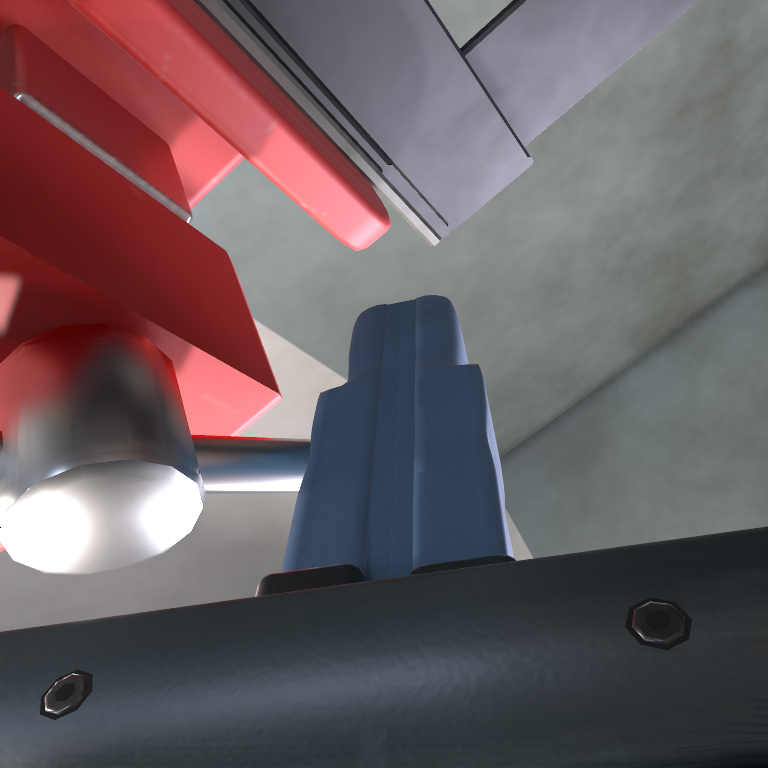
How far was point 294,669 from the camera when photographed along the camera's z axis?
61 mm

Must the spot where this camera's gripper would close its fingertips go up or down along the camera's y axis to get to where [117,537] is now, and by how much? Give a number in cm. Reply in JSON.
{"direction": "down", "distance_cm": 3.2}

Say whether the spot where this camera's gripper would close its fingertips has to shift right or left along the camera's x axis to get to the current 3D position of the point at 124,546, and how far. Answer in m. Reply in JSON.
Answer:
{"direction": "left", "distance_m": 0.046}

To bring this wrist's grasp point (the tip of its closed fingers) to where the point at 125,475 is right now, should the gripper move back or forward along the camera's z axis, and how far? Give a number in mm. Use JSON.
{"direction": "back", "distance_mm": 51}

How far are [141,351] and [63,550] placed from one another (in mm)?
32

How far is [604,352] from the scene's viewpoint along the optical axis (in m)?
1.861

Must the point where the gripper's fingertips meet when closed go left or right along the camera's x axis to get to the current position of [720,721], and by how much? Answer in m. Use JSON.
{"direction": "right", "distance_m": 0.017}

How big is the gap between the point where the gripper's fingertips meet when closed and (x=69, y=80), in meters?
0.093

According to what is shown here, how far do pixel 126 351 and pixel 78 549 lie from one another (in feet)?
0.100

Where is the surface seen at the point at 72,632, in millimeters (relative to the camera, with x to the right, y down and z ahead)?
(-30, 24, 71)

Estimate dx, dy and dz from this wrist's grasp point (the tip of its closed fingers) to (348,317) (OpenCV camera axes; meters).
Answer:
(-0.076, -0.122, 1.295)

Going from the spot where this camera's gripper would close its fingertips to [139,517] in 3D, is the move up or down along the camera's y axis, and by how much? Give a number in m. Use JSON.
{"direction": "down", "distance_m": 0.028}

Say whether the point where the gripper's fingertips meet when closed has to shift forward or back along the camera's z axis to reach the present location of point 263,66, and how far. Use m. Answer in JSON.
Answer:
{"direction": "forward", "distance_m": 0.041}

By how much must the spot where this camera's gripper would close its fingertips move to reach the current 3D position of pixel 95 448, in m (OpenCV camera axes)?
(-0.045, 0.017, -0.053)

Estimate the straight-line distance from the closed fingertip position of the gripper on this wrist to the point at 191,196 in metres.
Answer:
0.086

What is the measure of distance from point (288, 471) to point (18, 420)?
0.044 m

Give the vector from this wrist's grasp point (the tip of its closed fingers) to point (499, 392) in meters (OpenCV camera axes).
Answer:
(0.280, 0.030, 1.670)

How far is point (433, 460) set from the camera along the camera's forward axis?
0.100 m

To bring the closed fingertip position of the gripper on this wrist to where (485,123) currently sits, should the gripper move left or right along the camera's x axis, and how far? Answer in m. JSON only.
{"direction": "right", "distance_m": 0.026}

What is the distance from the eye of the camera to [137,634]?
0.069 meters
